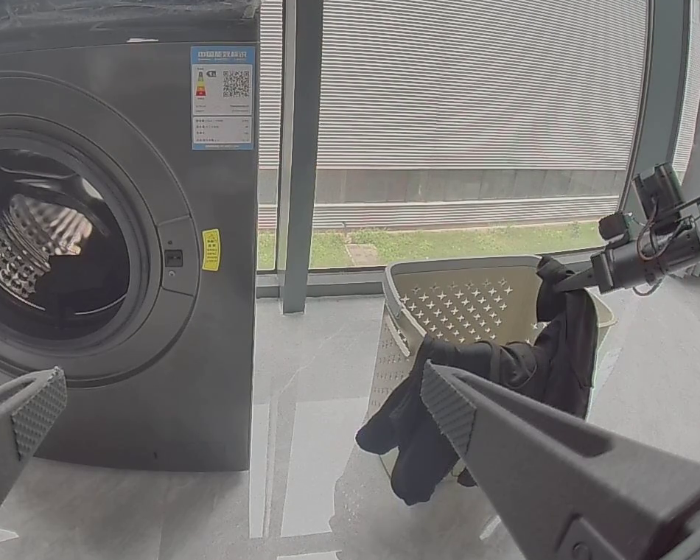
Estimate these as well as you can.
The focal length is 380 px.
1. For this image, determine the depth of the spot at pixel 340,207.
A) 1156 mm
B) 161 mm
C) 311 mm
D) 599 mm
A
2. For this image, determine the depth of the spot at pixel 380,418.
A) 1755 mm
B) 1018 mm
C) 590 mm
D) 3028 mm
C
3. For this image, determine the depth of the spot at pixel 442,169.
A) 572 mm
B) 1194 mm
B
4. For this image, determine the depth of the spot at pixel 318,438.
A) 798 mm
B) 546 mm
A
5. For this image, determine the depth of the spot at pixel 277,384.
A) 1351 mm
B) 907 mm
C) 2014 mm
B
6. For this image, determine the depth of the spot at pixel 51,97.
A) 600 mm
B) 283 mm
B
